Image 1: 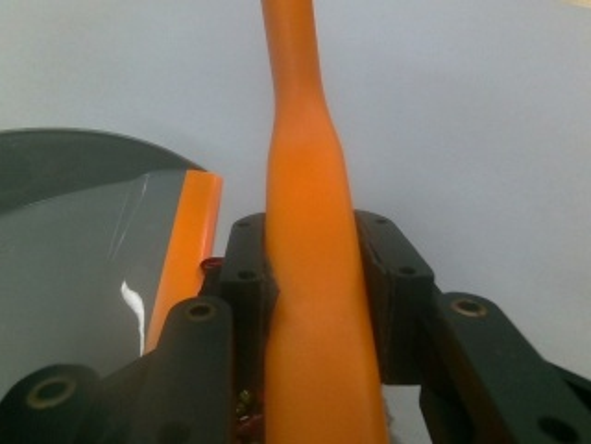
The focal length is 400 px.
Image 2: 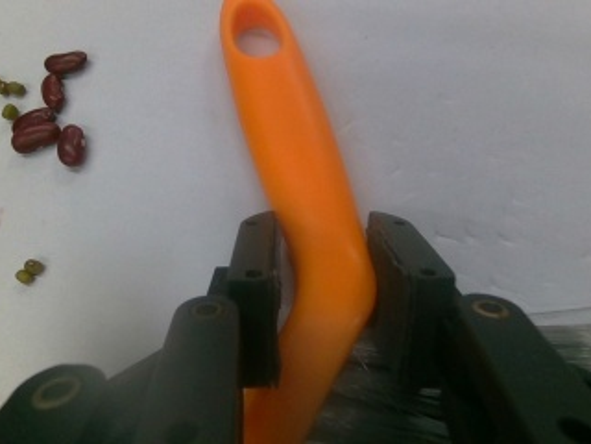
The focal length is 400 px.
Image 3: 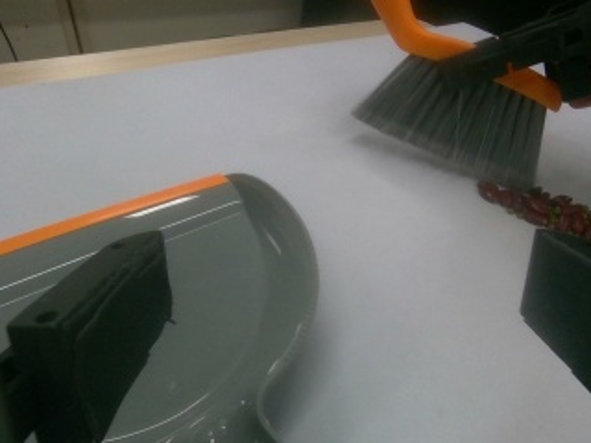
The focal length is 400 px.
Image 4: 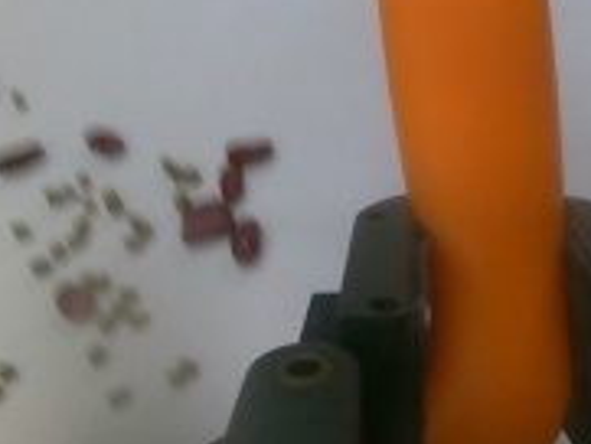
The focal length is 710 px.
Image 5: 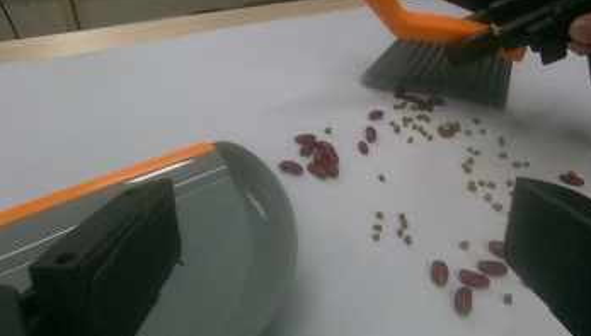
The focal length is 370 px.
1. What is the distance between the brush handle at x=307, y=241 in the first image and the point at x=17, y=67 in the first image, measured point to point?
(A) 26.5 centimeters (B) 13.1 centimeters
A
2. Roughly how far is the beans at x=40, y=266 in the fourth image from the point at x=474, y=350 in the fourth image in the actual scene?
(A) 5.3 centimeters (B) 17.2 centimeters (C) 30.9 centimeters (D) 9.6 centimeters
B
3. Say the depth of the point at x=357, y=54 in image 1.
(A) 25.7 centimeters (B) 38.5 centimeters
A
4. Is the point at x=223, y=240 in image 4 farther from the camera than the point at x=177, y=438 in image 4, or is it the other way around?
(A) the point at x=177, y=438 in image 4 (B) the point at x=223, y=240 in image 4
B
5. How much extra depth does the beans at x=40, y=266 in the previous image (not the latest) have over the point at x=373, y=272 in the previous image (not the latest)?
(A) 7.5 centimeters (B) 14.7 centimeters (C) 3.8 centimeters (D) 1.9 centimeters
B
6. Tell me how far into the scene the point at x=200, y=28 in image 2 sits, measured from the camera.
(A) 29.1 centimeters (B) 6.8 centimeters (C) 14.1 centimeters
C
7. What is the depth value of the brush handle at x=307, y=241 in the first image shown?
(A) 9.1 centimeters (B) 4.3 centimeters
A
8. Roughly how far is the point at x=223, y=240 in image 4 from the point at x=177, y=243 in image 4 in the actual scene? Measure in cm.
1.4 centimeters.
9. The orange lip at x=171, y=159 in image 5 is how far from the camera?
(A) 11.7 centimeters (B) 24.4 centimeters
B
